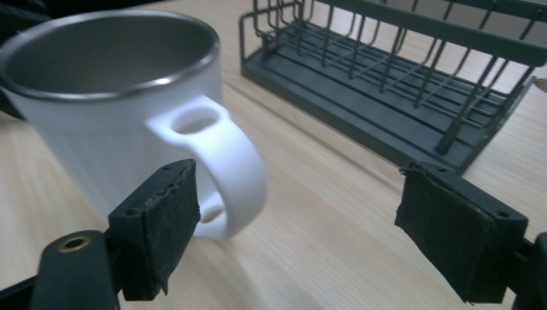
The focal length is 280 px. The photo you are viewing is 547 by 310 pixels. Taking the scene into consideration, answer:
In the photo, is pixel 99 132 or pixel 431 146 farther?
pixel 431 146

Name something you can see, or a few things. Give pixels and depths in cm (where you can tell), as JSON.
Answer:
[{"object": "mug", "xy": [116, 97], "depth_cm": 9.7}, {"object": "basket", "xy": [400, 83]}]

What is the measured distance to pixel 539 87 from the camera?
34.3 centimetres

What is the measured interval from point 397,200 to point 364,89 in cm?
10.6

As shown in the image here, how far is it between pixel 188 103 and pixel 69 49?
0.248 ft

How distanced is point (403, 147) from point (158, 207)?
0.194 m

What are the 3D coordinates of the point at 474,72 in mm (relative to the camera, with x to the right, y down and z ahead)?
(248, -101, 343)

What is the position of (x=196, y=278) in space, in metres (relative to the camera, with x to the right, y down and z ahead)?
(-0.041, 0.067, 0.151)

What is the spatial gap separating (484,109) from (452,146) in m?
0.040

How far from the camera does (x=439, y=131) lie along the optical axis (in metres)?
0.216

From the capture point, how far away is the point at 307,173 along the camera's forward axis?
209 millimetres

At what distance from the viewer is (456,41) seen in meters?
0.155

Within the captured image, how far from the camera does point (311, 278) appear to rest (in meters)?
0.154

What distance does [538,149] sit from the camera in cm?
24.3

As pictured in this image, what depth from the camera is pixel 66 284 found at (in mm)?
48

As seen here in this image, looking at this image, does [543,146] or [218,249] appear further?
[543,146]

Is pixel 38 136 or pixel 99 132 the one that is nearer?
pixel 99 132

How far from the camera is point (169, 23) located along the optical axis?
149 mm
